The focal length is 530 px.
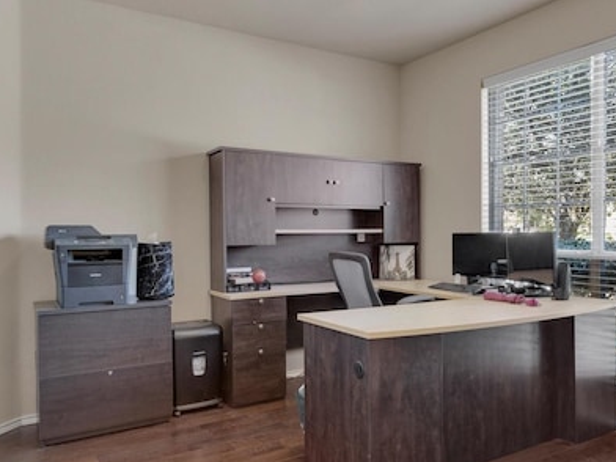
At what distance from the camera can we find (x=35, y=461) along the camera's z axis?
305 cm

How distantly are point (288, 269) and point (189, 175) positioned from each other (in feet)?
3.65

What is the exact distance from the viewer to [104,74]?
3.96 m

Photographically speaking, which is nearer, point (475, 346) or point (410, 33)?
point (475, 346)

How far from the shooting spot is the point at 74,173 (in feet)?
12.7

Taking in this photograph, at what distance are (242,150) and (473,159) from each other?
6.14 ft

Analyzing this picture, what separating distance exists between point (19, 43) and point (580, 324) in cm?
392

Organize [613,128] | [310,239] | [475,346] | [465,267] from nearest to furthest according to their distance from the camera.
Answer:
[475,346], [613,128], [465,267], [310,239]

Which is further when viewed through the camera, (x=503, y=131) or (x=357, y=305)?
(x=503, y=131)

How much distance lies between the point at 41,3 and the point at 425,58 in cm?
305

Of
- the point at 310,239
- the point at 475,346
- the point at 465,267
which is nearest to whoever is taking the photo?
the point at 475,346

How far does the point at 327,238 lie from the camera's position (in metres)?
4.73

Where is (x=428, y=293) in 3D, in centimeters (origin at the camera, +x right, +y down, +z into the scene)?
(87, 45, 374)

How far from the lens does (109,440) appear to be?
3.32m

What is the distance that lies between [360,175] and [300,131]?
0.66 m

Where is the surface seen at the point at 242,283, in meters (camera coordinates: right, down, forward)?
(-0.47, 0.40, 4.03)

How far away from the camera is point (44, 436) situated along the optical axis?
3256 mm

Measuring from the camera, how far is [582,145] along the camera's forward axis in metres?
3.48

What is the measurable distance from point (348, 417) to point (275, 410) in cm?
147

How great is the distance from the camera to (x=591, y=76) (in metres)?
3.41

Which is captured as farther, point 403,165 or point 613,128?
point 403,165

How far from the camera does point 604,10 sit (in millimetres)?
3293

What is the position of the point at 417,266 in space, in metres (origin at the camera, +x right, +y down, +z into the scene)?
(1.03, 0.33, 4.86)
